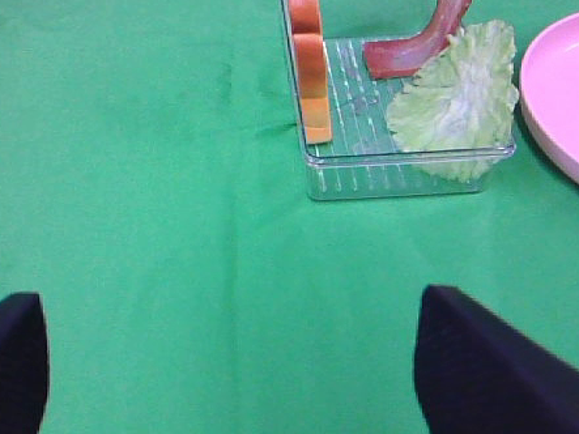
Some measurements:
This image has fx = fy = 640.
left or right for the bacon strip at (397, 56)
right
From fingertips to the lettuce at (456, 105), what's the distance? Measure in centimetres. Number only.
38.9
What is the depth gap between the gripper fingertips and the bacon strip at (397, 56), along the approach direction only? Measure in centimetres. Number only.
42.2
